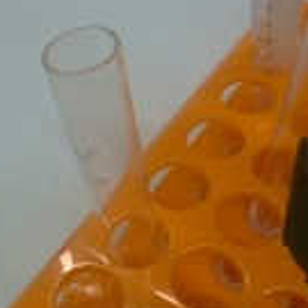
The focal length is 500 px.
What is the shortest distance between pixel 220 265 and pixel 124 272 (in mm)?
26

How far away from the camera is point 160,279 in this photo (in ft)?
0.44

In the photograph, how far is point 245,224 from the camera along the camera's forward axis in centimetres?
14.7

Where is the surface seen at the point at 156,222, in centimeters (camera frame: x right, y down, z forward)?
(0.0, 1.9, 14.2)

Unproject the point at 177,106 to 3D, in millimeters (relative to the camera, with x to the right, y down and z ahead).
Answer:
(10, -23, 246)

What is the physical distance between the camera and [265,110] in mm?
174

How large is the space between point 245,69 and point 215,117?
0.03 m

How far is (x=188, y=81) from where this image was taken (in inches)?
10.13

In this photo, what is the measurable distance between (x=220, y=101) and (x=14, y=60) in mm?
147

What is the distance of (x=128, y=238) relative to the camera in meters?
0.14

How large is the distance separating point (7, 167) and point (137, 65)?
0.297 feet

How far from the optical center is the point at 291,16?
0.17 metres

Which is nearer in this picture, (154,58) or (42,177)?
(42,177)

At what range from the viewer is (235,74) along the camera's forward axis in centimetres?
18.5

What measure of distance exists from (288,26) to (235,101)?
0.03 metres

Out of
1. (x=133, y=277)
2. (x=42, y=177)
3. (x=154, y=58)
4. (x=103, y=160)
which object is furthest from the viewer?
(x=154, y=58)

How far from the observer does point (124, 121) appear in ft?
0.34

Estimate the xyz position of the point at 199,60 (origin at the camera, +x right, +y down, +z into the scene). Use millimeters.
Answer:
(22, -48, 267)

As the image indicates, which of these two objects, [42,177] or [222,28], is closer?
[42,177]

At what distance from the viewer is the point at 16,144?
0.23 m

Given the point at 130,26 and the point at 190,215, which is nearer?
the point at 190,215

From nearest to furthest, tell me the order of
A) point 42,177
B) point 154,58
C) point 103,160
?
point 103,160 → point 42,177 → point 154,58

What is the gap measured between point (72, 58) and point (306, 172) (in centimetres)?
4.8
